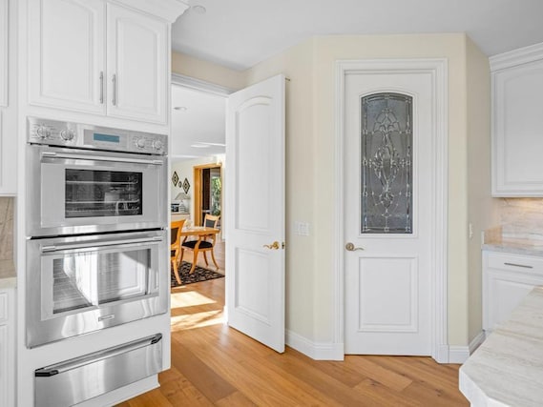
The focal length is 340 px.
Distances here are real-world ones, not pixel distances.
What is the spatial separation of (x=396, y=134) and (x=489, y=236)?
4.27 feet

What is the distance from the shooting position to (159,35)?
7.02 feet

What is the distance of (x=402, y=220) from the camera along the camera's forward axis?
105 inches

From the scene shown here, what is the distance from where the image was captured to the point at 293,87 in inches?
113

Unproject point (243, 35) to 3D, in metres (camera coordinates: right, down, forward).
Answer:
(-0.22, -1.33, 2.70)

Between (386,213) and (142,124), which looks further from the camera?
(386,213)

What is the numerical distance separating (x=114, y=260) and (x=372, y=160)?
6.53 ft

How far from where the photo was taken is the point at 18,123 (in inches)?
67.7

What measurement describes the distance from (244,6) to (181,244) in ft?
14.6

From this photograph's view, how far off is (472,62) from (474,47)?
151 millimetres

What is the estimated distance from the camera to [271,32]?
104 inches

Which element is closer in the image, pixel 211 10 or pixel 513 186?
pixel 211 10

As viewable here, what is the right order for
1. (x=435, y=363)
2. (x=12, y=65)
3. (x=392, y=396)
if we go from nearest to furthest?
1. (x=12, y=65)
2. (x=392, y=396)
3. (x=435, y=363)

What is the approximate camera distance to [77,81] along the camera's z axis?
1857mm

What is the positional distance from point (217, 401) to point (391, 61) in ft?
8.92

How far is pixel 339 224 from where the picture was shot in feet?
8.72

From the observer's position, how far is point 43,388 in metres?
1.76

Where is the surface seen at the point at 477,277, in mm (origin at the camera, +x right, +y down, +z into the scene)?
(1716, 619, 2761)

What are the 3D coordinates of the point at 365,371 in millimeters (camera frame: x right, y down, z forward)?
(684, 1224, 2447)

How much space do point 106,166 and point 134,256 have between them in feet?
1.84

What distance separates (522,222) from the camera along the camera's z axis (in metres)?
3.09

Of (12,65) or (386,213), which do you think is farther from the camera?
(386,213)

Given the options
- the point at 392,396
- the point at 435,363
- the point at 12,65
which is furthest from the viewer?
the point at 435,363
